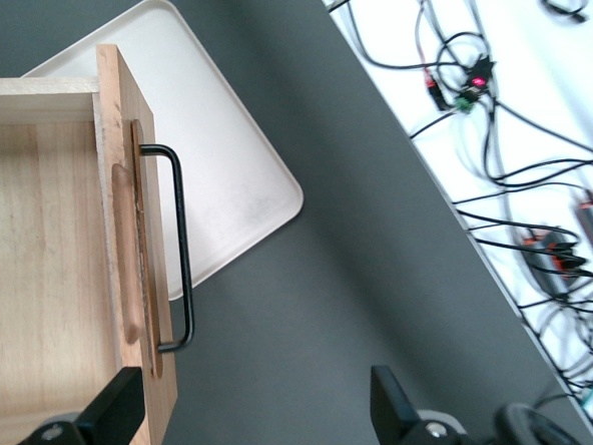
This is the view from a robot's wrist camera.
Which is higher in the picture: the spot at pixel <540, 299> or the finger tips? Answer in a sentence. In the picture, the spot at pixel <540, 299> appears higher than the finger tips.
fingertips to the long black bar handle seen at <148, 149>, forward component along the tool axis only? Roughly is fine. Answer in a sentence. Along the tool axis, the long black bar handle seen at <148, 149> sits beyond the tool tip by 17 centimetres.
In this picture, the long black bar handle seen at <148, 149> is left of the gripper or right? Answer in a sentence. To bring the tool in line with the long black bar handle seen at <148, 149>, nudge it left.
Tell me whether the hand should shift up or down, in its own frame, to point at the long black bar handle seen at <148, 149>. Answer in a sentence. In the gripper frame, the vertical direction toward the long black bar handle seen at <148, 149> is up.
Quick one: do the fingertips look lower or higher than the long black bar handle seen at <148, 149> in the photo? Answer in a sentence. The fingertips are lower in the photo.
